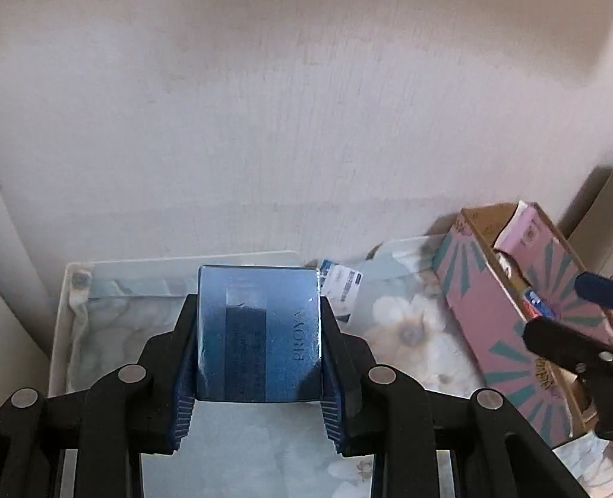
**Question:** Assess if the spot at pixel (x=205, y=67) is at a larger distance from the camera than the spot at pixel (x=339, y=266). Write 1 for yes and 0 for no.
**Answer:** 0

**Question:** Depth to the spot at pixel (x=297, y=424), please.
**Answer:** around 34.4 cm

**Question:** The spot at pixel (x=205, y=67) to the spot at pixel (x=308, y=492), how far?
**Answer:** around 38.5 cm

